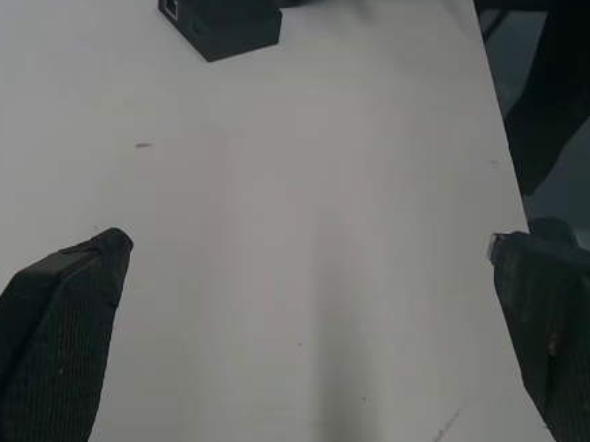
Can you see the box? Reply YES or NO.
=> YES
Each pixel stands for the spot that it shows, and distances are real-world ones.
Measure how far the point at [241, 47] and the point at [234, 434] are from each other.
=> approx 0.186m
